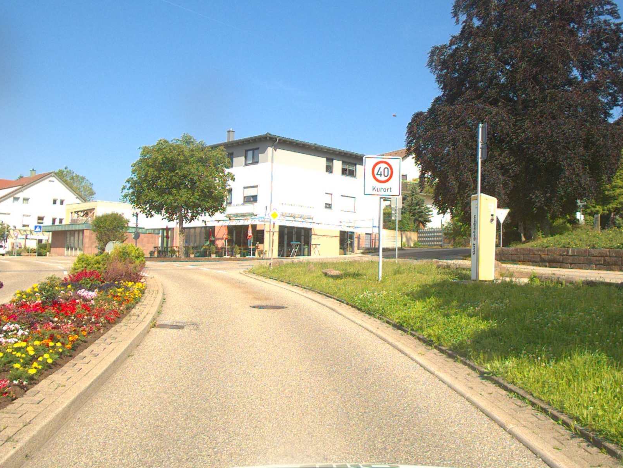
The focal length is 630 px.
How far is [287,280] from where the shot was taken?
20.8 meters

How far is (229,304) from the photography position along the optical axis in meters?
14.0

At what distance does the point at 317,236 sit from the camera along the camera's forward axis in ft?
169

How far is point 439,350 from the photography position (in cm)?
817

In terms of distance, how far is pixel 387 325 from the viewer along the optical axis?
10488 mm

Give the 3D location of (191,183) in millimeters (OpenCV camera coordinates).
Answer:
(-8516, -3429, 44592)

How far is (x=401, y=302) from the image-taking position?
11.5 meters

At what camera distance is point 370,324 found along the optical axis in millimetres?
10617

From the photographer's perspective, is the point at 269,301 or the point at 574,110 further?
the point at 574,110

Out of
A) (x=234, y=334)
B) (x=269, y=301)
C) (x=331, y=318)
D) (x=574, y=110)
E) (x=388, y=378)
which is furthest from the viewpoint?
(x=574, y=110)

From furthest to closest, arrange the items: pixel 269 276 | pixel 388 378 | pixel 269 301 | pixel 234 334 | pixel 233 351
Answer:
pixel 269 276, pixel 269 301, pixel 234 334, pixel 233 351, pixel 388 378

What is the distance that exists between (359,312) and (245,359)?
509cm

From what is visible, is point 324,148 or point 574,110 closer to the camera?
point 574,110

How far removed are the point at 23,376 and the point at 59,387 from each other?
0.32 metres

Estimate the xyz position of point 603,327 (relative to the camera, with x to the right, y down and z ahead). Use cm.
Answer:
(334, 102, 719)

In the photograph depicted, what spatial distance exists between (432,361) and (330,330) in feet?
9.87

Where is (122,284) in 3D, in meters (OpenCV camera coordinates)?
(-4.14, 1.05, 13.78)

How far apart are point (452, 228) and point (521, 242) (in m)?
21.5

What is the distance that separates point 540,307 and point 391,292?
4.46 m

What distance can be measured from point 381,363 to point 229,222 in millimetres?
44525

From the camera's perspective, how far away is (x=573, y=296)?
31.9 feet

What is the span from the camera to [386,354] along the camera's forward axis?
8230 mm
